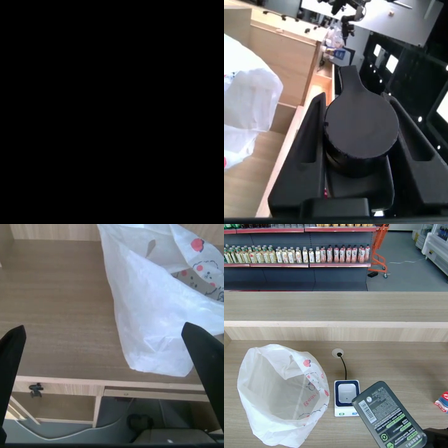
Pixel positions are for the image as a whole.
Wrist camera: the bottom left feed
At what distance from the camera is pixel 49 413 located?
90.0cm

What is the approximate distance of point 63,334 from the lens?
1.476 feet

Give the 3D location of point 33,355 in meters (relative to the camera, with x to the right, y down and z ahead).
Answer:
(-0.163, 0.040, 0.411)

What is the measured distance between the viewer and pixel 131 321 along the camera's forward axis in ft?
1.162

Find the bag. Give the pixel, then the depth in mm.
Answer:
(165, 305), 301 mm

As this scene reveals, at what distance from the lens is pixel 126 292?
332 millimetres

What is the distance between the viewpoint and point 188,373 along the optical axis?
43.2cm

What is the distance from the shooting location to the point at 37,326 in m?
0.452

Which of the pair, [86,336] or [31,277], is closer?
[86,336]

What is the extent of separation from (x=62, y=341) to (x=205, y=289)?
12.48 inches

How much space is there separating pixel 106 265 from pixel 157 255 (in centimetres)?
13.7

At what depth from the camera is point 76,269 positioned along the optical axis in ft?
1.906

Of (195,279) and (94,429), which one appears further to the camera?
(94,429)

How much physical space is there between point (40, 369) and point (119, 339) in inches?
7.07

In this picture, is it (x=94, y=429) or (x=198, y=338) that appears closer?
(x=198, y=338)

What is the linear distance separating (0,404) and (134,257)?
265 millimetres

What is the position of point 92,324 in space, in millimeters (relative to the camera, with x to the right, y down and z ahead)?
(-47, -26, 476)

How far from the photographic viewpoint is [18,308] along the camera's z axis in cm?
47.7
